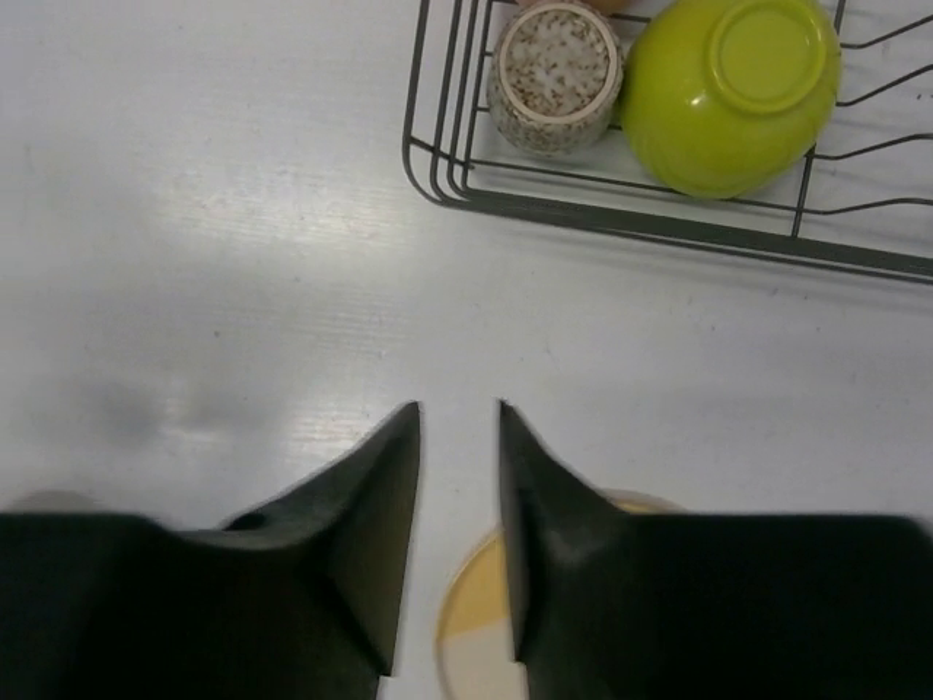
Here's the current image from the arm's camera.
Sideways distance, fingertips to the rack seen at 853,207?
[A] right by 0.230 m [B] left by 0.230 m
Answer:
[A] right by 0.230 m
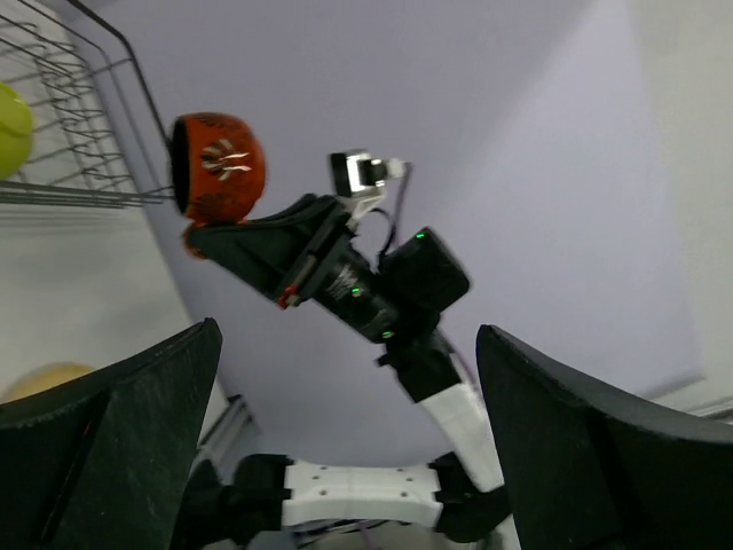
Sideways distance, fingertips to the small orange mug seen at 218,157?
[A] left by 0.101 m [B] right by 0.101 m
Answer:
[A] left by 0.101 m
